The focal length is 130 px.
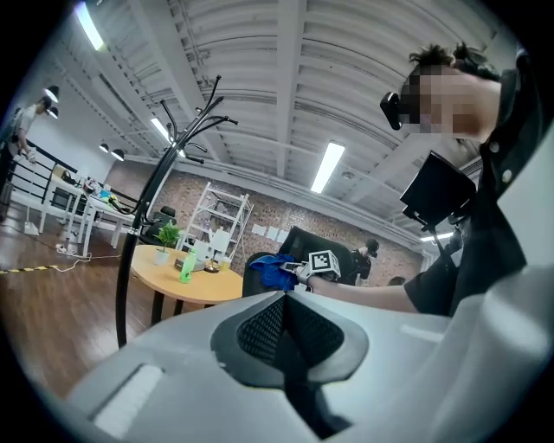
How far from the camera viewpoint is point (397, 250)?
296.9 centimetres

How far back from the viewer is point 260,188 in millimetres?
3182

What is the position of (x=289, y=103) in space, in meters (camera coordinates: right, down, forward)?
(0.107, -1.462, 1.238)

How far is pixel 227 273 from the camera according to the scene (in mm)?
1185

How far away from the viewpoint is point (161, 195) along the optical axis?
3.117 m

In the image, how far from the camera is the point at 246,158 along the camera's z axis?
2.981 metres

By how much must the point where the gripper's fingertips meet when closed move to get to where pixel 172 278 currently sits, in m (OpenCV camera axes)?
(-0.638, 0.259, 0.496)

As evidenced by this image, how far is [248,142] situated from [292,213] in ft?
6.042

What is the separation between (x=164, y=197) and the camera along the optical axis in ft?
10.202

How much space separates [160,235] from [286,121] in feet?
6.139

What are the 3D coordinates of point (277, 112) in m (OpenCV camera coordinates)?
(-0.041, -1.435, 1.376)

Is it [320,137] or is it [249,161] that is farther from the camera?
[249,161]

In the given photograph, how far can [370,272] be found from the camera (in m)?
2.830

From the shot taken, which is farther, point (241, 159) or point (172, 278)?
point (241, 159)

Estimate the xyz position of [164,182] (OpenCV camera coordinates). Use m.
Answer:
(-3.620, -1.311, 3.213)

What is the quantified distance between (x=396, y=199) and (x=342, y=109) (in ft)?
7.039

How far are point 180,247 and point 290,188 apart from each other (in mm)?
2709

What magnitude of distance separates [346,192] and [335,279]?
303.9cm

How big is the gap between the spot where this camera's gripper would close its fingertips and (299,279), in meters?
0.285

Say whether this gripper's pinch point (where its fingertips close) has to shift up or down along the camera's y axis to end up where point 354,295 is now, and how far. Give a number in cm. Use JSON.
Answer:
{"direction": "down", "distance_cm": 13.4}

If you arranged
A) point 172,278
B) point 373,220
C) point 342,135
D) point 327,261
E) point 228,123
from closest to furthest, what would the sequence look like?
point 327,261
point 172,278
point 342,135
point 228,123
point 373,220

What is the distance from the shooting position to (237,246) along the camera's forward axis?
2867 millimetres

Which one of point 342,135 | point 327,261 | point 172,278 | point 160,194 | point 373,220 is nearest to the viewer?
point 327,261

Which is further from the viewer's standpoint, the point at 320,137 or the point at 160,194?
the point at 160,194

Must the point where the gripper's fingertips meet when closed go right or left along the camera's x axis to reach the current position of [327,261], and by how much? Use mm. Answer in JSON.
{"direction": "right", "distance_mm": 125}

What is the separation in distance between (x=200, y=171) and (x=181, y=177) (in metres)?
0.687

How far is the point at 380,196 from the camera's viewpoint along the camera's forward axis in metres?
2.409
